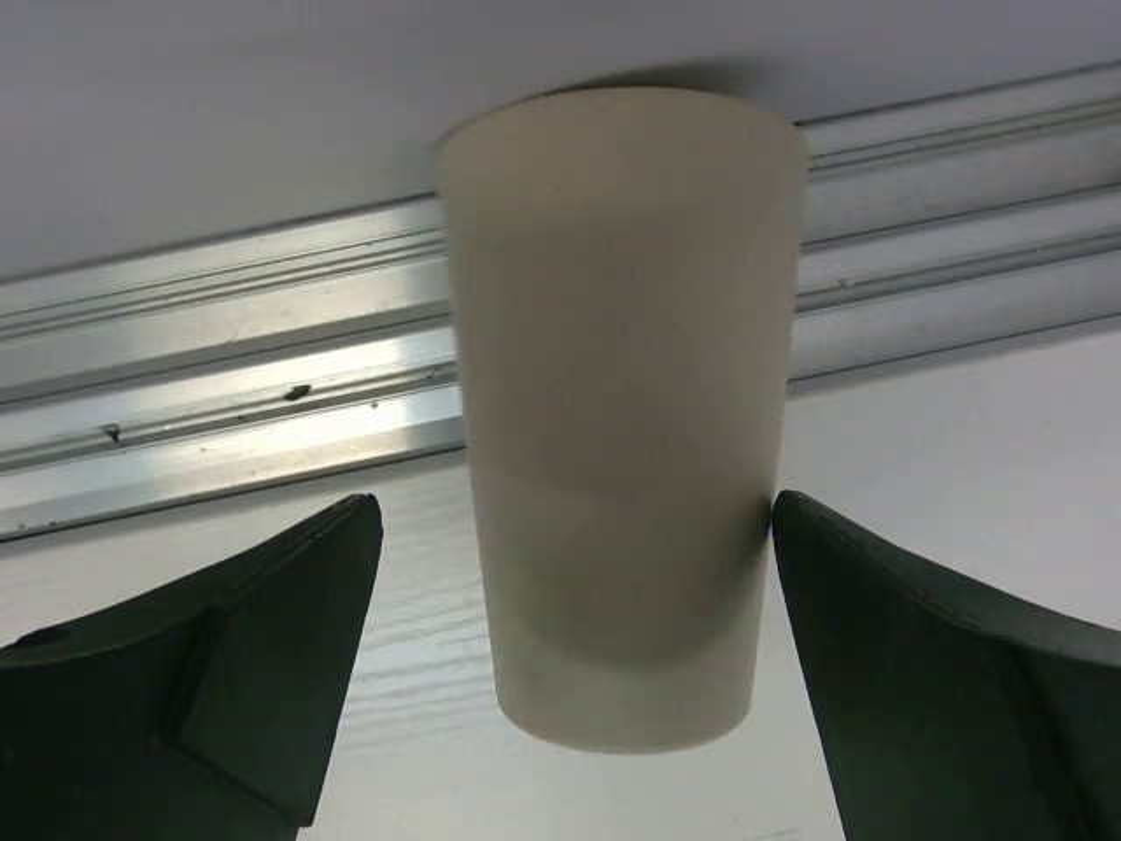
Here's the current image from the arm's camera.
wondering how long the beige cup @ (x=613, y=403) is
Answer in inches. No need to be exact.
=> 5in
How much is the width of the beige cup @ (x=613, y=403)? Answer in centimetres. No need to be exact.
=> 7cm
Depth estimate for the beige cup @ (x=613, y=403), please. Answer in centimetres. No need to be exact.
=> 12cm
